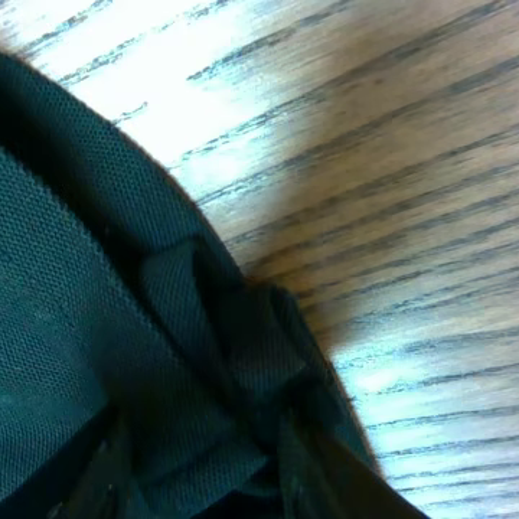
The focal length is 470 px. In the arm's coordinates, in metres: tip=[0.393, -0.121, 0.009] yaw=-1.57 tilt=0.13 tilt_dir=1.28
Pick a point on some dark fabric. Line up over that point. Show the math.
Dark fabric: at (23, 294)
Going straight down, the gripper lands at: (202, 428)
Offset right in the picture ≈ -0.040 m
Offset up in the picture ≈ 0.023 m
Picture right, in the arm's axes = (cos(yaw), sin(yaw)) = (cos(-1.57), sin(-1.57)) = (0.001, -1.000)
Picture up, in the arm's axes = (-sin(yaw), cos(yaw)) = (1.000, 0.001)
Move = offset right · picture right + offset up · picture up = -0.040 · (0.001, -1.000) + 0.023 · (1.000, 0.001) = (0.023, 0.040) m
Goal = tip + move = (0.393, -0.121) + (0.023, 0.040) = (0.416, -0.081) m
Length of the move = √(0.023² + 0.040²) = 0.046 m
Lined up before moving (within 0.02 m)? 0.046 ≥ 0.02, so no
